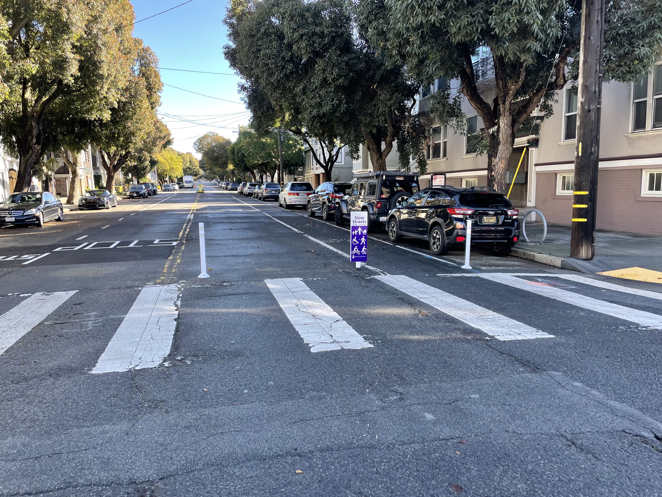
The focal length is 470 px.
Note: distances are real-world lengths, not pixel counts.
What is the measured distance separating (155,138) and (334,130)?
3191 centimetres

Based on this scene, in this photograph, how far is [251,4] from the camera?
976 inches

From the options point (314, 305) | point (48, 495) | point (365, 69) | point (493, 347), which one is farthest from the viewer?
point (365, 69)

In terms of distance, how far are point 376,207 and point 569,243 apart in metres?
5.78

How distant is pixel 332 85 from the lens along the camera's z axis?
62.1 ft

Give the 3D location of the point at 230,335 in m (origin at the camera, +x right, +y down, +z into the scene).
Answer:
(-1.16, 1.00, 5.44)

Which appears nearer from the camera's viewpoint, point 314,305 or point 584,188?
point 314,305

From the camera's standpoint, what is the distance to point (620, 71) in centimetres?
1163

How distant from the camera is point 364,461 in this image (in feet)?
9.82

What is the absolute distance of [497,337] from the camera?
5.33 metres

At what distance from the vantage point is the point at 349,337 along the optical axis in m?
5.30

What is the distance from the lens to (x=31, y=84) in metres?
20.0

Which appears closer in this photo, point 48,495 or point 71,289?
point 48,495

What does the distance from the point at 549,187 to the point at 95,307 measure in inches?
649

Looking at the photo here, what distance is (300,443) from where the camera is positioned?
10.5 ft

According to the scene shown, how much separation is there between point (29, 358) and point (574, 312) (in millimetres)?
6528

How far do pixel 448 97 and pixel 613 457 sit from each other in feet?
49.5

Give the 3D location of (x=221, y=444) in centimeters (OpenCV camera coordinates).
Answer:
(-73, 132, 318)

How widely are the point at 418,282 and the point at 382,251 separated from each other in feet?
12.3

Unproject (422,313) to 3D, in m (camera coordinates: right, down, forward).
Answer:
(1.21, 0.87, 6.28)

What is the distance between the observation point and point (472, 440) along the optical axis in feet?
10.6

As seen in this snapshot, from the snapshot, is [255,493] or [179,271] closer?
[255,493]

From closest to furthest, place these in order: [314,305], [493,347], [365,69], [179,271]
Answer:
1. [493,347]
2. [314,305]
3. [179,271]
4. [365,69]
